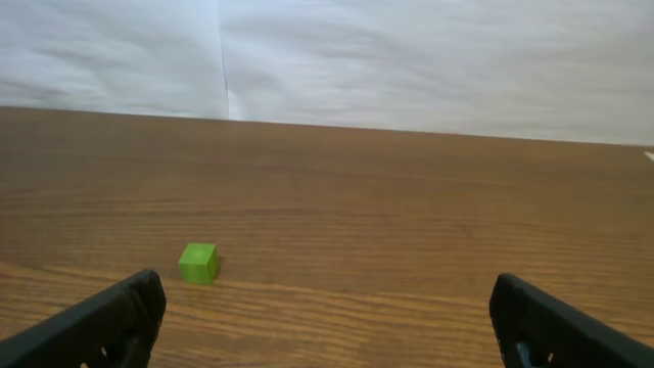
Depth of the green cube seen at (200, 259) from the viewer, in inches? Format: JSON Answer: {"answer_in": 12.1}
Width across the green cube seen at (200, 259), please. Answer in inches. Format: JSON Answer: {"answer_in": 1.4}
